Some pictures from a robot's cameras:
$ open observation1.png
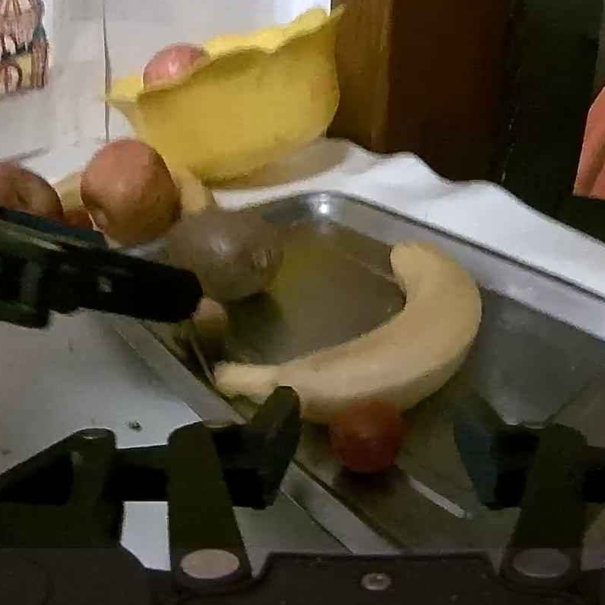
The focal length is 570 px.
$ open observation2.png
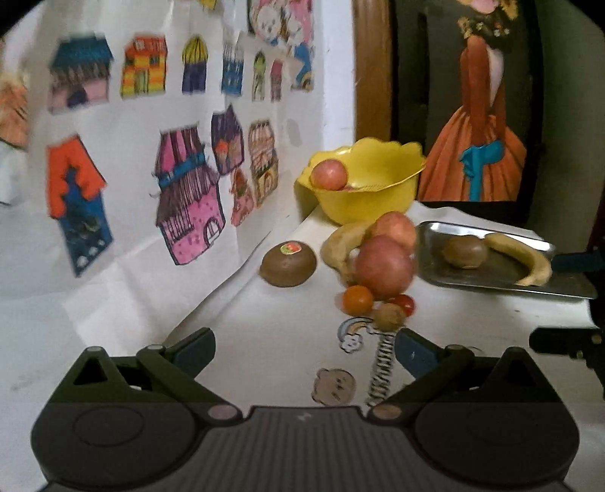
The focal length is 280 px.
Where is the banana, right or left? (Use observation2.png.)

right

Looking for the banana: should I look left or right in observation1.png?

right

